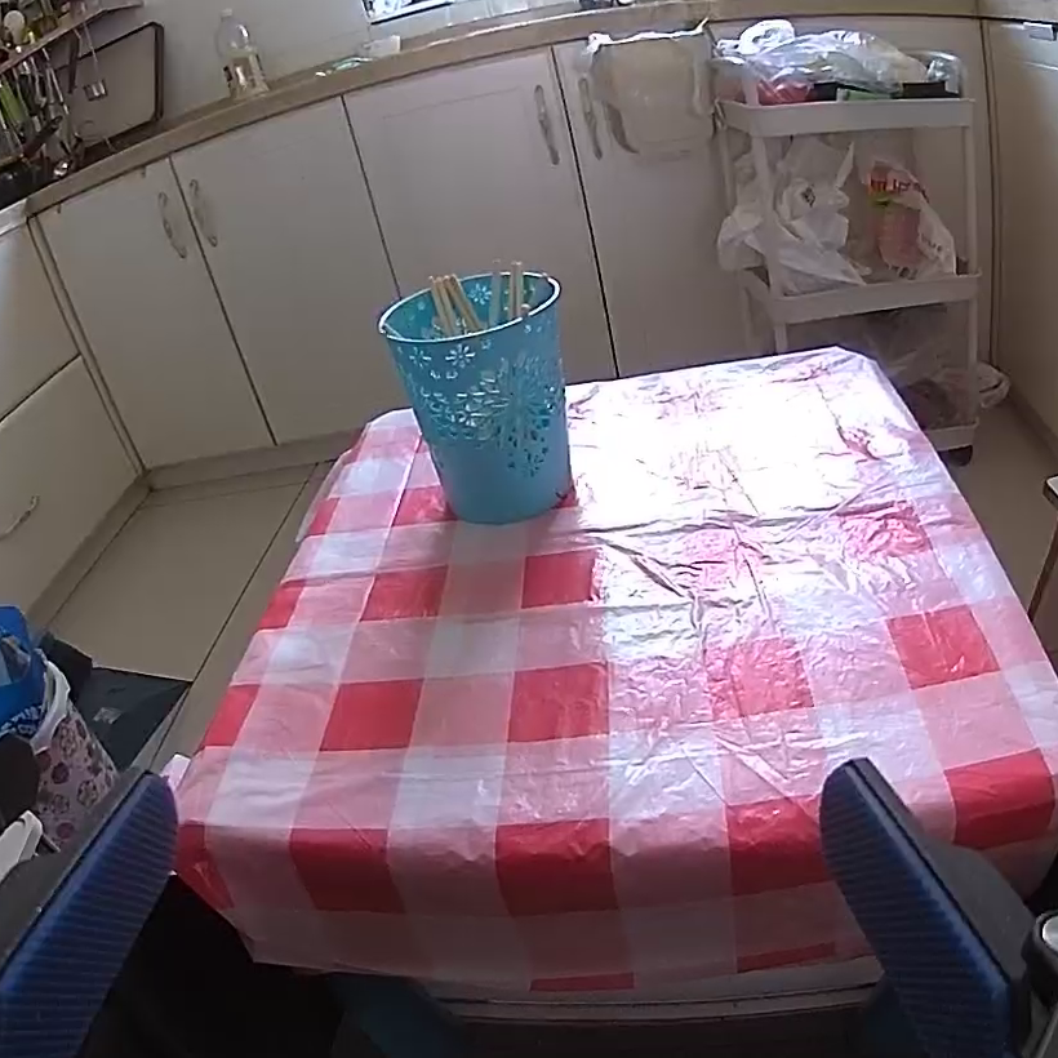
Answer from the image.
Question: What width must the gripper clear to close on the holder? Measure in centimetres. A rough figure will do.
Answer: 11

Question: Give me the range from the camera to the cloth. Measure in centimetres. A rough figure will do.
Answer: 44

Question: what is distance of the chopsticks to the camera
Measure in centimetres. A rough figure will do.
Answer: 59

